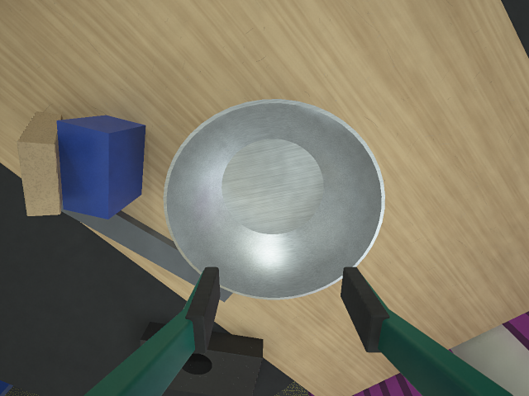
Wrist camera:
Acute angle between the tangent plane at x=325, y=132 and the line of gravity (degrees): 31°
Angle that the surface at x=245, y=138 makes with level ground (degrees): 44°
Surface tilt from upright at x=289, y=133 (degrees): 45°
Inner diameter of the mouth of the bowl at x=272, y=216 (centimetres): 15 centimetres
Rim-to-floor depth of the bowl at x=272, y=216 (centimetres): 5 centimetres
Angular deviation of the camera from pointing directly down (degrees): 23°
